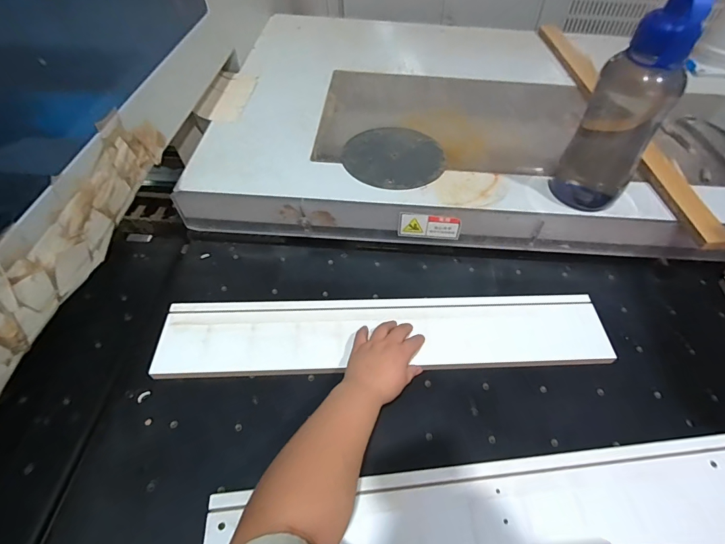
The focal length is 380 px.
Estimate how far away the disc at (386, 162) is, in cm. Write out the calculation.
Endpoints: (340, 158), (445, 159)
True size ≈ 18.7 cm
Size in pixels = √((445 − 340)² + (159 − 158)²) = 105 px
Depth = focal length × true size / size in pixels = 380 × 18.7 / 105 = 67.7 cm
